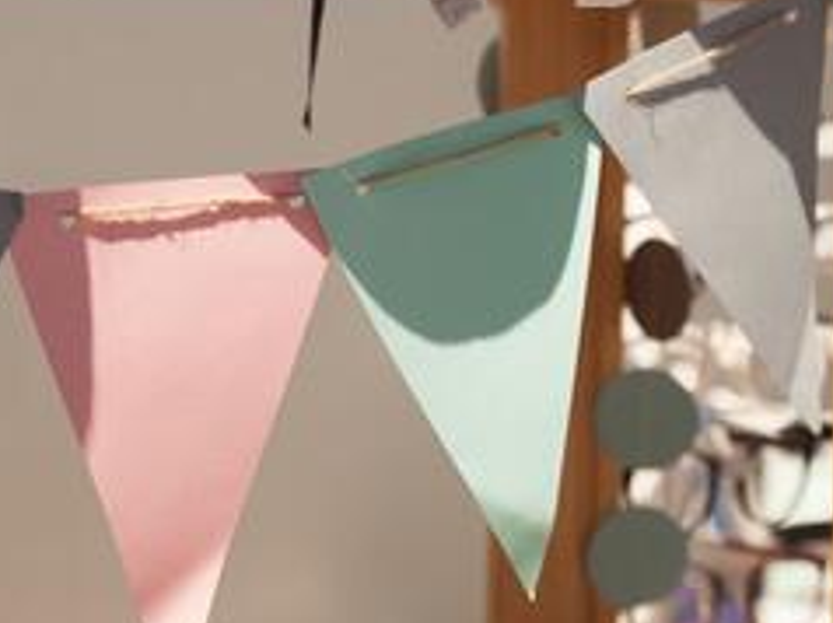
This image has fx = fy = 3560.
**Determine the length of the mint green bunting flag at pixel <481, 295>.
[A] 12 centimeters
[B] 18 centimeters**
B

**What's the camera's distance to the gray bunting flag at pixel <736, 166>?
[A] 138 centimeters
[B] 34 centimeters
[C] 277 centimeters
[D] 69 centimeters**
A

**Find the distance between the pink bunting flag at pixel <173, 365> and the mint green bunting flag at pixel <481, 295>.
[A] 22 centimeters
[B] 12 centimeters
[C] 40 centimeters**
B

